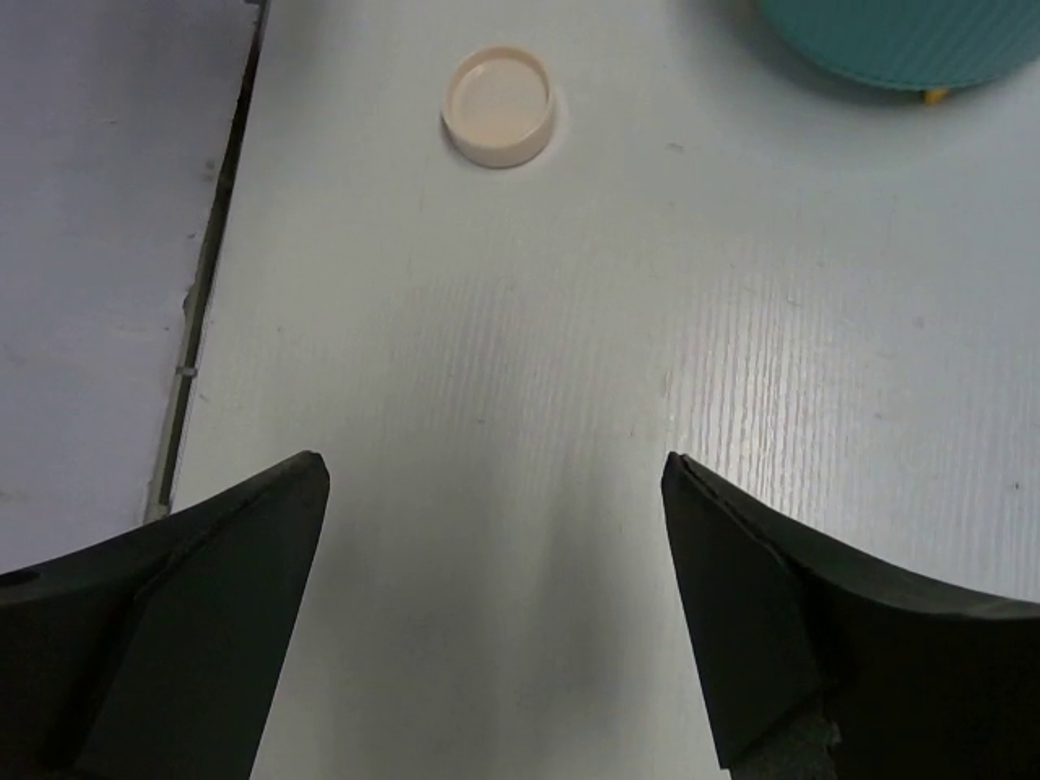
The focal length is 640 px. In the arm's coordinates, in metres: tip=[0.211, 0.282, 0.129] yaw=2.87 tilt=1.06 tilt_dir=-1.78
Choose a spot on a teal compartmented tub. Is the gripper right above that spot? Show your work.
Teal compartmented tub: pixel (897, 44)
Where the gripper would land: (535, 486)
Gap right in the image ≈ 0.132 m
Gap up in the image ≈ 0.152 m
Image right, in the arm's axes = (cos(yaw), sin(yaw)) = (cos(2.87), sin(2.87)) = (-0.963, 0.268)
Image up, in the arm's axes = (-sin(yaw), cos(yaw)) = (-0.268, -0.963)
Move = gap right × image right + gap up × image up = 0.132 × (-0.963, 0.268) + 0.152 × (-0.268, -0.963) = (-0.168, -0.111) m
Target = tip + move = (0.211, 0.282) + (-0.168, -0.111) = (0.043, 0.171) m
Length of the move = √((-0.168)² + (-0.111)²) = 0.201 m
Lined up (within 0.02 m)? 0.201 ≥ 0.02, so no
